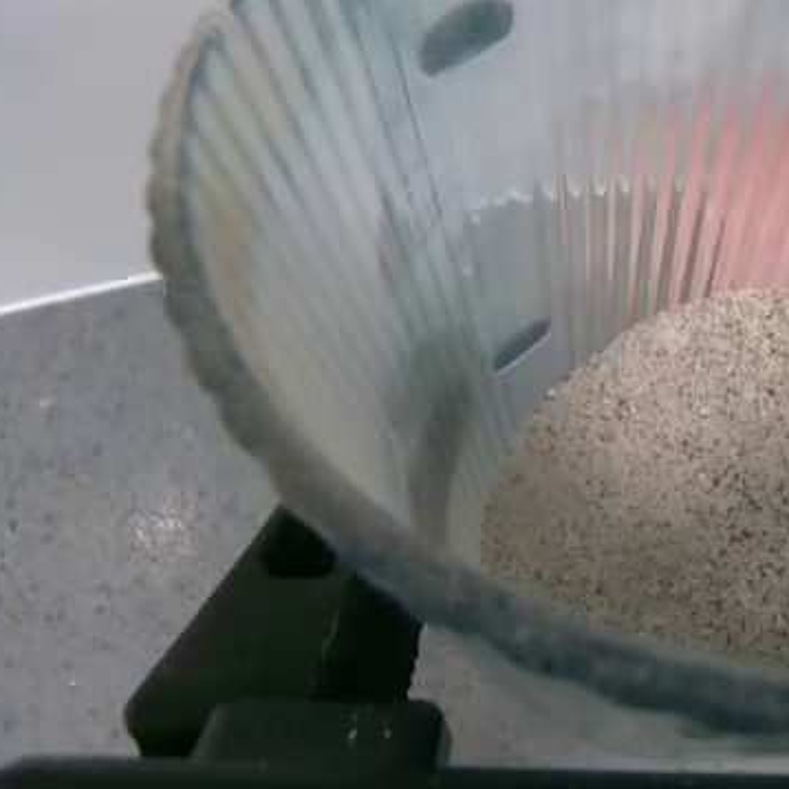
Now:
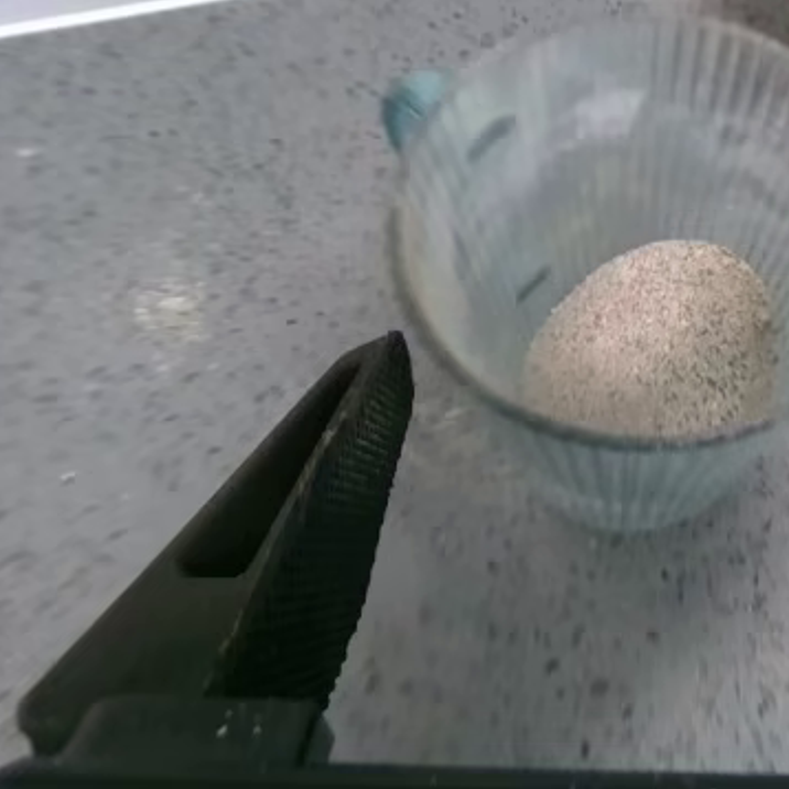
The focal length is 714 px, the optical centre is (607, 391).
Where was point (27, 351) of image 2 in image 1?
[40, 575]
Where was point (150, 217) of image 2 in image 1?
[149, 451]
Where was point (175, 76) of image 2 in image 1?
[171, 331]
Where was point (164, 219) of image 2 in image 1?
[160, 452]
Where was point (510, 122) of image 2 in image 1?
moved
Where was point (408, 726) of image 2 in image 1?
out of view
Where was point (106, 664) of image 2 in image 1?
on the gripper
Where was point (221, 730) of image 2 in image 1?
on the gripper
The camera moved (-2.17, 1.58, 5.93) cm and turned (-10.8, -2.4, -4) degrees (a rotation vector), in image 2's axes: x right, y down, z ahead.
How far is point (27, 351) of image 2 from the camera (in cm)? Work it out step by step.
Same point in image 1: (40, 575)
Lens distortion: too large to triangulate
Depth ≈ 22.5 cm
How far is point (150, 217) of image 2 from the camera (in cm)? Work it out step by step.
Same point in image 1: (149, 451)
Lens distortion: small
Corrected for the turn = (149, 451) rotated by (10.8, 2.4, 4) degrees = (189, 286)
Parallax in y = 286 - 217 = 69 px
Pixels from centre = 286 - 391 = -105 px
Depth = (focal length · move down - pixels from centre · move ahead) / parallax = (714 · 1.58 - (-105) · 5.93) / 69 = (1128.12 - (-622.65)) / 69 = 1750.77 / 69 = 25.4 cm
